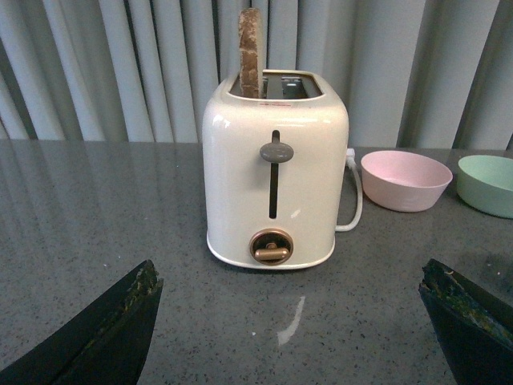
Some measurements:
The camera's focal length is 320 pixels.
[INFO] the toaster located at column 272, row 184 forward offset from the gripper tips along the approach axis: 148 mm.
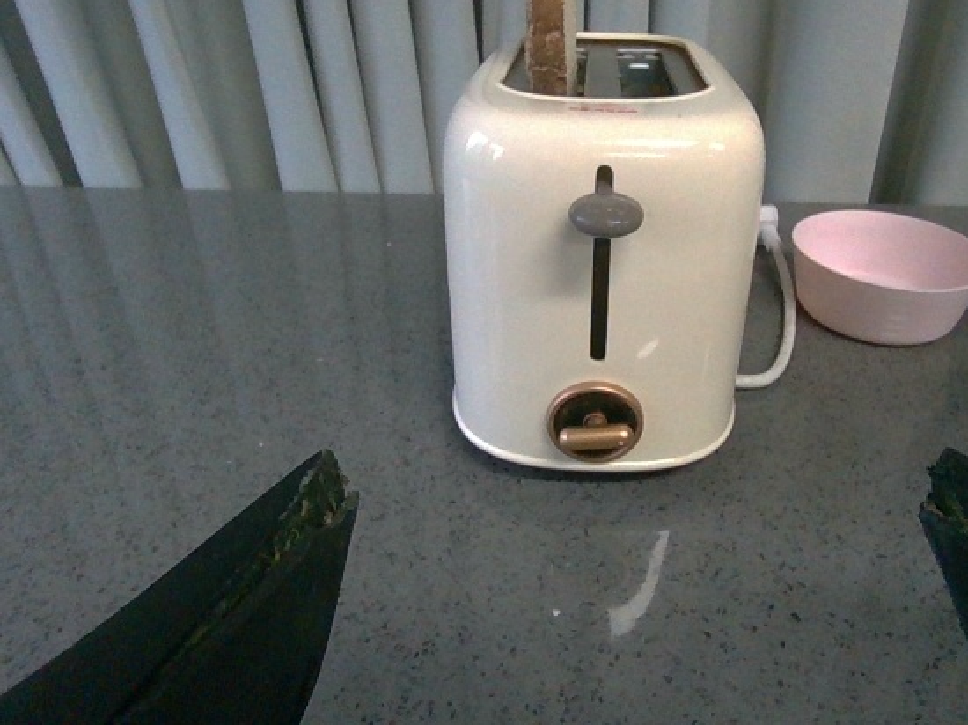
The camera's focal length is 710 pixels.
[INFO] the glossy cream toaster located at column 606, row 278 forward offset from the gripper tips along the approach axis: 147 mm.
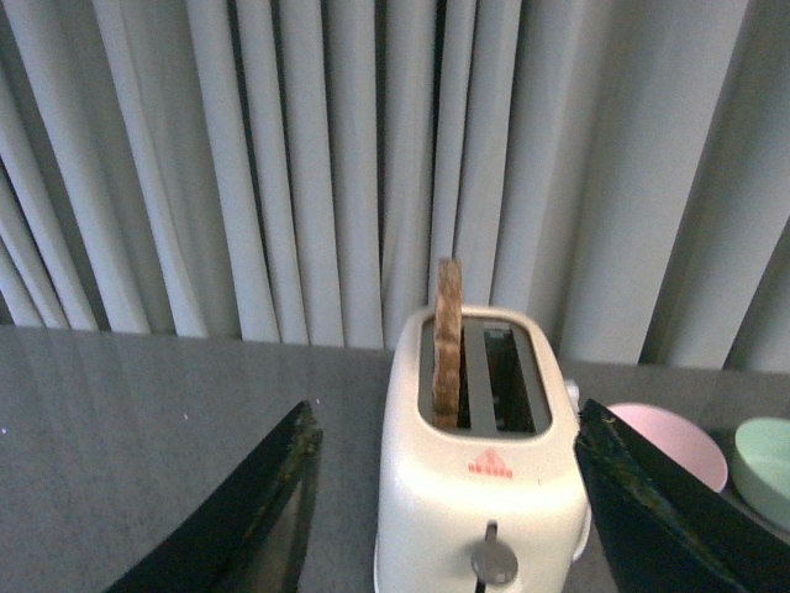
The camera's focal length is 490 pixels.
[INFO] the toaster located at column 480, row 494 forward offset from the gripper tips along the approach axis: 102 mm.
